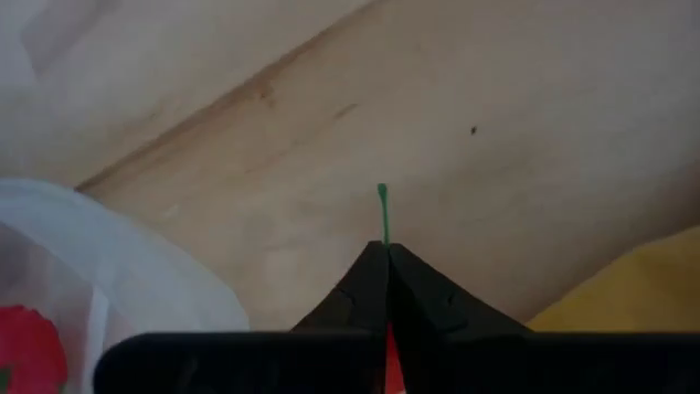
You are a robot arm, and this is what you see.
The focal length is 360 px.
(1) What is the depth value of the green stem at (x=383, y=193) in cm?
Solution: 13.1 cm
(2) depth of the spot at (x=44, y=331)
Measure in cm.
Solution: 18.8 cm
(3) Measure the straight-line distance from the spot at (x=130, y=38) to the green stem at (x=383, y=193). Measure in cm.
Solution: 14.2 cm
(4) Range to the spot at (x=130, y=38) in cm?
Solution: 16.8 cm
